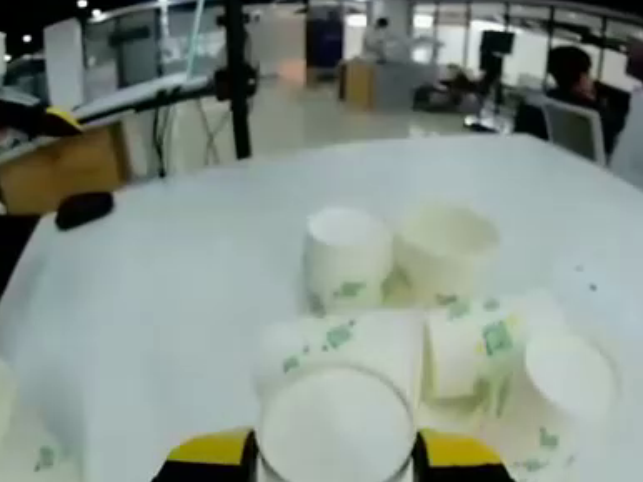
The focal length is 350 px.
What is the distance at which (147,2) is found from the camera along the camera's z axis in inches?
174.80

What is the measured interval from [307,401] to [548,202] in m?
0.520

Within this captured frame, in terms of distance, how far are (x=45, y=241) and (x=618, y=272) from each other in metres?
0.744

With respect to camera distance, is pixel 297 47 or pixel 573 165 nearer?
pixel 573 165

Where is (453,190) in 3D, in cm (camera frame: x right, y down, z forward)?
(18.9, -7.5, 48.0)

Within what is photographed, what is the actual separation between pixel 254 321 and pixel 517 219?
0.352 metres

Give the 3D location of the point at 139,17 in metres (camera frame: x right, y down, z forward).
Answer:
(-3.082, -3.886, 4.547)

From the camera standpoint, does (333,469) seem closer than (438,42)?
Yes

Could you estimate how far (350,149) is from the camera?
0.644 meters

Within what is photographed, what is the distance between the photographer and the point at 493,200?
1.491 ft

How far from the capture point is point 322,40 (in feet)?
17.270

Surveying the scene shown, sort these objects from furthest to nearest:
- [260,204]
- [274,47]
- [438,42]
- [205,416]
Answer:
1. [274,47]
2. [438,42]
3. [260,204]
4. [205,416]

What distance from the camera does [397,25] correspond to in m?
5.095

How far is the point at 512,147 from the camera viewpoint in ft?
2.450

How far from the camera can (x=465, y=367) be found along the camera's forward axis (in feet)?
0.531

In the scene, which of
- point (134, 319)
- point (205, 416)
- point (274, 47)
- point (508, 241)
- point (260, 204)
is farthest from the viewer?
point (274, 47)

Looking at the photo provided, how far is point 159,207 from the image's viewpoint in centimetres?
44.6

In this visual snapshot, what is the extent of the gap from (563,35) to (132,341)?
6.293 m

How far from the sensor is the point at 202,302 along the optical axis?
0.909ft

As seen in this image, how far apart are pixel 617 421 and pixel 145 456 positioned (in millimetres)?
309

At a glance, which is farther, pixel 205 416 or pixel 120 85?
pixel 120 85

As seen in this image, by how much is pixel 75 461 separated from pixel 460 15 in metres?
6.596

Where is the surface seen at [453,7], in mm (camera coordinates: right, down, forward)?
(2184, -4059, 4780)
